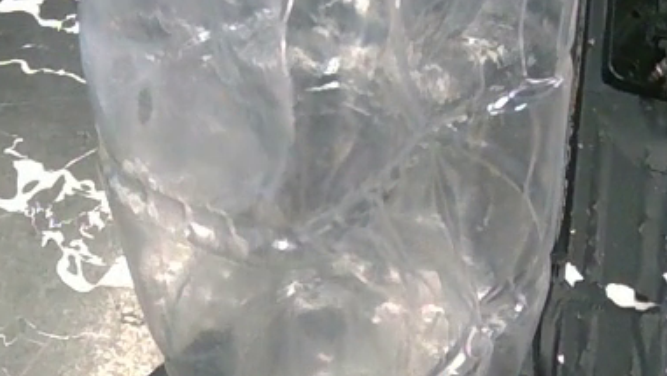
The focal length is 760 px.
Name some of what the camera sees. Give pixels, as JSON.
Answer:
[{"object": "plain clear bottle", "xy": [331, 133]}]

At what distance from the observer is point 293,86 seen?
0.249ft

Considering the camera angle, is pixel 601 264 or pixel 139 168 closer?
pixel 139 168

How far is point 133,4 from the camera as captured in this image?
0.079 metres

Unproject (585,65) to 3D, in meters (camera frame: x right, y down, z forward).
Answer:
(0.150, -0.072, 0.454)

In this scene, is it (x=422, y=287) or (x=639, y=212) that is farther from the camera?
(x=639, y=212)

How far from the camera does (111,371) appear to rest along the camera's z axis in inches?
13.31

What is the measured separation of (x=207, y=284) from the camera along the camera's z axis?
0.270 ft

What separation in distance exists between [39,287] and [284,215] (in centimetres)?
30.3

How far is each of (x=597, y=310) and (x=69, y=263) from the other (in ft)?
0.876

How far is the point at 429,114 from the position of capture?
81mm

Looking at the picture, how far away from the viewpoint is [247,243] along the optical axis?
8.0cm

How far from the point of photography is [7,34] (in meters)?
0.402

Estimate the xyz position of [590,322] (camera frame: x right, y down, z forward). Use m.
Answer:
(0.135, 0.071, 0.388)

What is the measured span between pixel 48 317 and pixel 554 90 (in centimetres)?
30.7

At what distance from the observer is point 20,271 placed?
35.1 centimetres

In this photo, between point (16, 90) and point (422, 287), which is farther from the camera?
point (16, 90)
